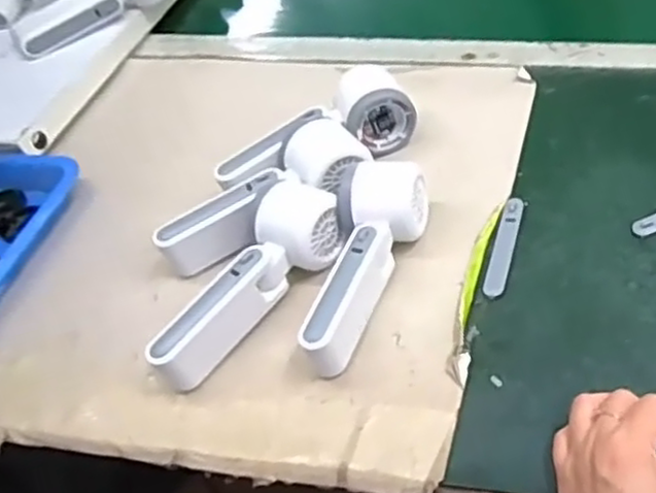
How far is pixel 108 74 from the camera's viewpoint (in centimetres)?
79.0

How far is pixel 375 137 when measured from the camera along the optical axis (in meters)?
0.615

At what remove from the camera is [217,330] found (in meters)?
0.507

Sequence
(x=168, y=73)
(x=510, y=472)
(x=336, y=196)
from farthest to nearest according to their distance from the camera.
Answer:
1. (x=168, y=73)
2. (x=336, y=196)
3. (x=510, y=472)

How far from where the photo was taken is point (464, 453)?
420mm

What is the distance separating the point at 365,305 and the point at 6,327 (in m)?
0.276

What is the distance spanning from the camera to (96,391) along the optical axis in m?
0.542

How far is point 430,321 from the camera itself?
48.9cm

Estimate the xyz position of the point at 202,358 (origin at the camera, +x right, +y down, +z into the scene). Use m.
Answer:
(-0.077, 0.074, 0.503)

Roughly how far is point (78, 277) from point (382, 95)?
27.4 cm

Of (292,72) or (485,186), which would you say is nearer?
(485,186)

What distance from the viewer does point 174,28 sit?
868 millimetres

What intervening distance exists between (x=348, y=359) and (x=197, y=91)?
0.367 metres

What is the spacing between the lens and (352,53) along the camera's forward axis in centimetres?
71.7

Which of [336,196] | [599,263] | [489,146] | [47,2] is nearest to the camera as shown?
[599,263]

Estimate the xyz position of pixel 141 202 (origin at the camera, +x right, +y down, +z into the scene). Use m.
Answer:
(-0.148, -0.036, 0.664)

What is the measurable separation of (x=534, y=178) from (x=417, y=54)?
0.670ft

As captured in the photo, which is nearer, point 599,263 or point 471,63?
point 599,263

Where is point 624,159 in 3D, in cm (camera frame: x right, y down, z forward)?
(23.9, -7.2, 54.0)

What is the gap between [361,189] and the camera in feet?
1.729

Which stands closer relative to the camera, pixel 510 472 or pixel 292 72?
pixel 510 472

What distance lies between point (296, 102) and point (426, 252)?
0.792 ft

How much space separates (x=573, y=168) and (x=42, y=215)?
1.432 feet
